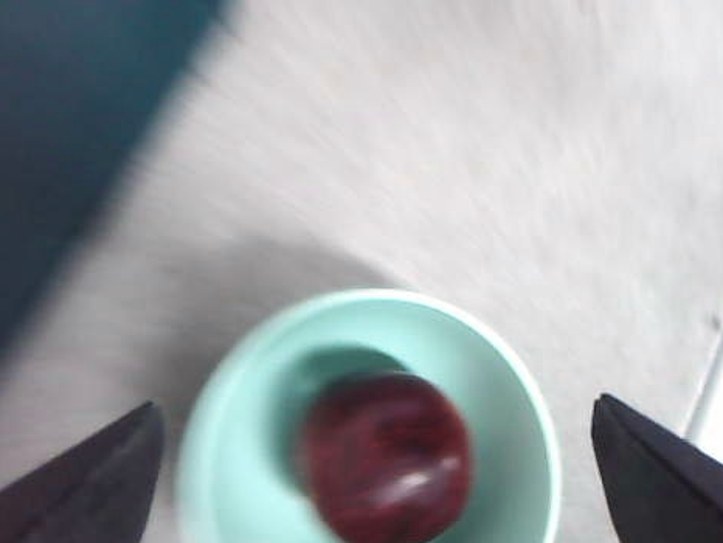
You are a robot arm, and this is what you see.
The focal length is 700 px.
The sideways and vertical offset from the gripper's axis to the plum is 1 mm to the right and 71 mm down.
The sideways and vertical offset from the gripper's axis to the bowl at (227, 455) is 54 mm to the left and 81 mm down.
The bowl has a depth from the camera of 243 mm.
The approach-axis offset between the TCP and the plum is 82 mm.
